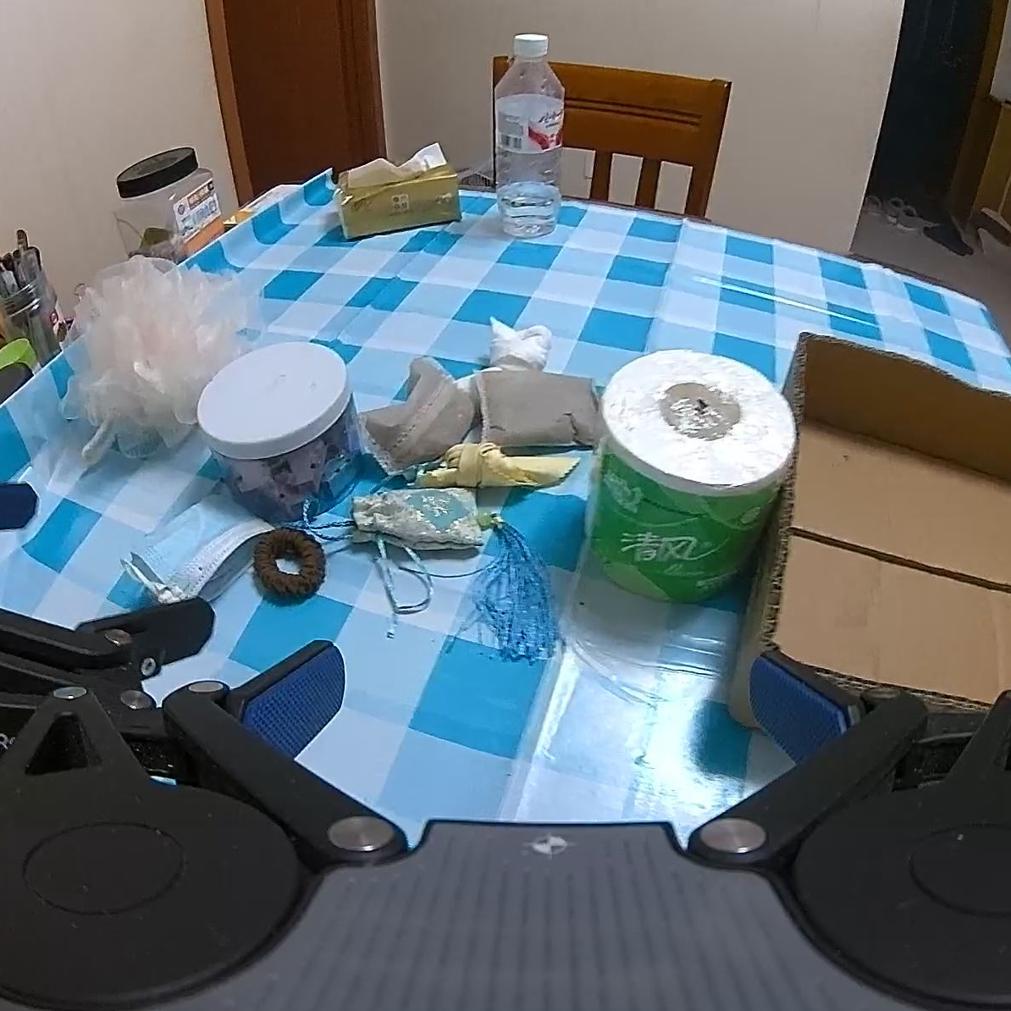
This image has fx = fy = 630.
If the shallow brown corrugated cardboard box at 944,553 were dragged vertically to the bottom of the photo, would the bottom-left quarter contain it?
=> no
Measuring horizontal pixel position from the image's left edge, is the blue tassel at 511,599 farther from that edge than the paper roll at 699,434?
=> no
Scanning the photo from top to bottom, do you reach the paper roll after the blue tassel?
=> no
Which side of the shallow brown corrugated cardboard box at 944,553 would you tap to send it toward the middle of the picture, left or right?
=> right
